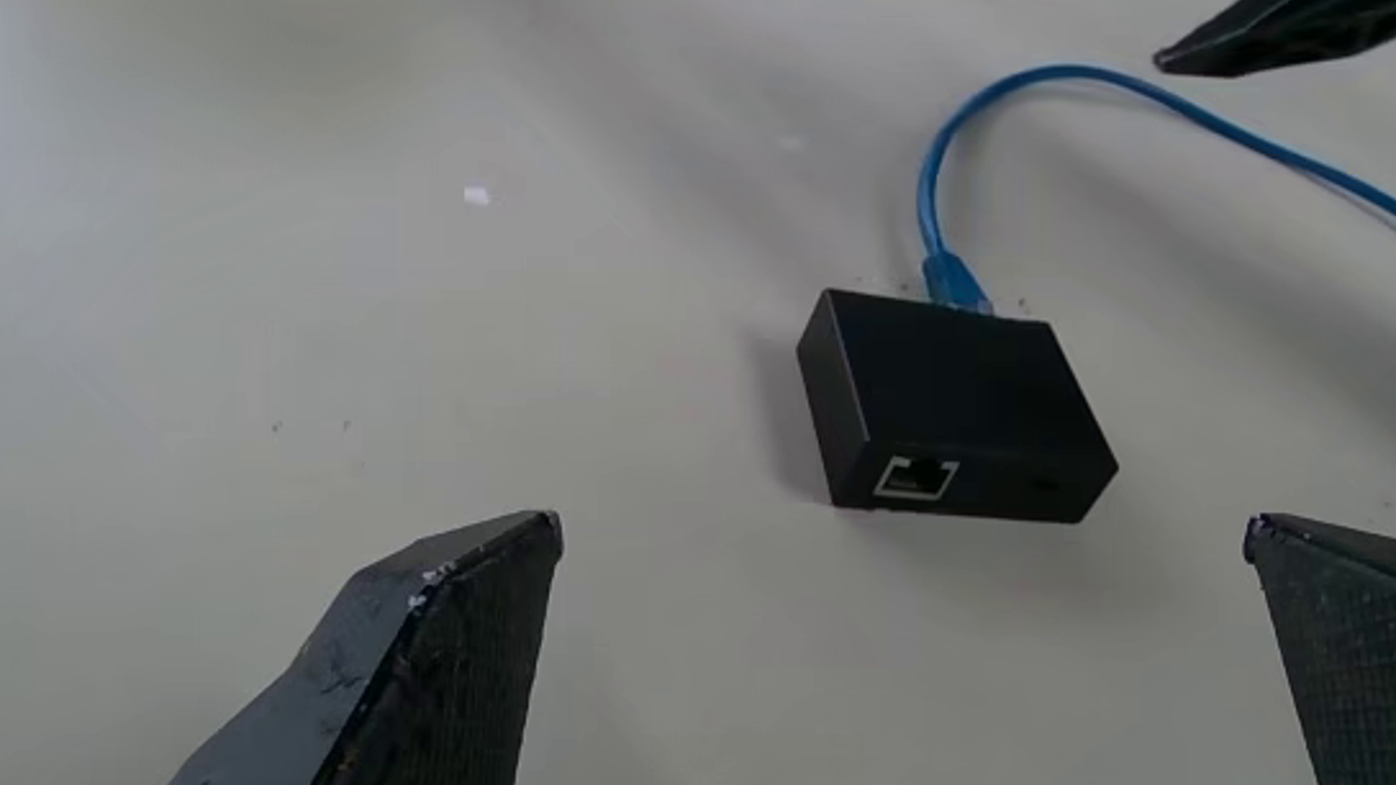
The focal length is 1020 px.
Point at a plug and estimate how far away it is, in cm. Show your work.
Pixel: (948, 409)
Endpoints: (808, 396), (1095, 417)
Apparent size = √((1095 - 808)² + (417 - 396)²) = 288 px
Actual size ≈ 5.9 cm
Depth = focal length × actual size / apparent size = 1020 × 5.9 / 288 = 20.9 cm
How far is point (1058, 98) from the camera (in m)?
0.356
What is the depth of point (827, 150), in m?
0.282
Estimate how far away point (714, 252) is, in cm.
23.6
